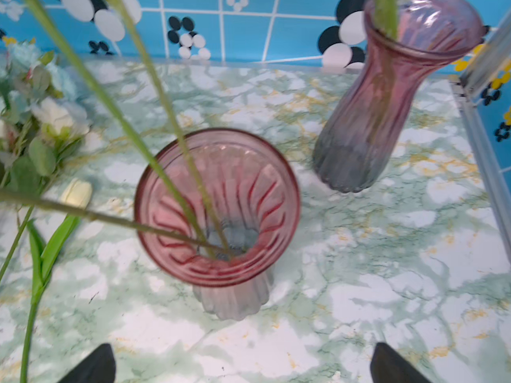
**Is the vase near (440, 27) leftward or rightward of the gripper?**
right

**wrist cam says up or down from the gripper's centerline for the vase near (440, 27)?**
up

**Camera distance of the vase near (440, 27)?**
approximately 24.8 centimeters

